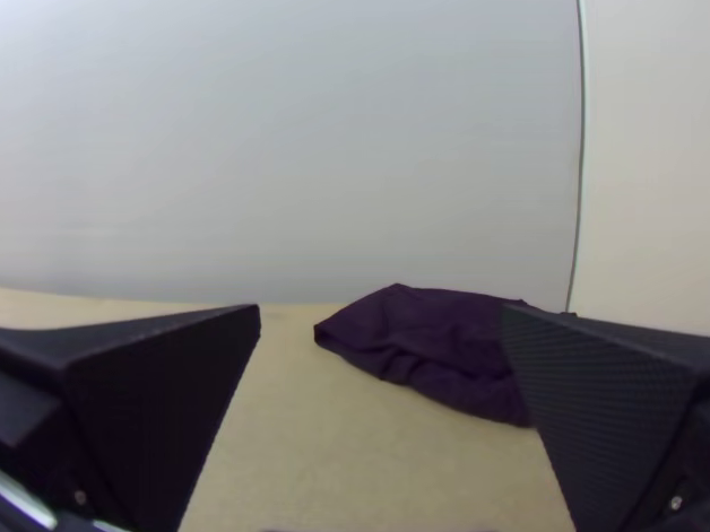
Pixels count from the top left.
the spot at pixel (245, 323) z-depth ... 10 cm
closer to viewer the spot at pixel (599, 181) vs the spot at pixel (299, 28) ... the spot at pixel (299, 28)
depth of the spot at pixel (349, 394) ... 35 cm
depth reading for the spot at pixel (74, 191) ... 53 cm
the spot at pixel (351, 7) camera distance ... 53 cm
